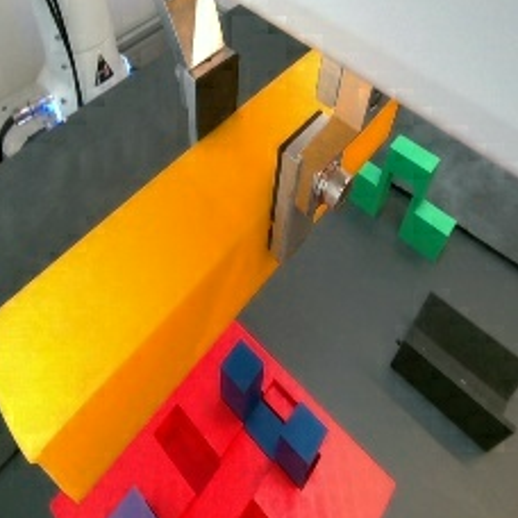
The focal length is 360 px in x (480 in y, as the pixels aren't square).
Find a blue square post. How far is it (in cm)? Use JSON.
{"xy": [241, 371], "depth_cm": 32.7}
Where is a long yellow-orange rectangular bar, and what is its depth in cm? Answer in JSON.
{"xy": [82, 355], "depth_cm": 10.7}
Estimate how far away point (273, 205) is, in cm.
13.8
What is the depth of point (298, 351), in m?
0.457
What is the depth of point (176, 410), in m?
0.378
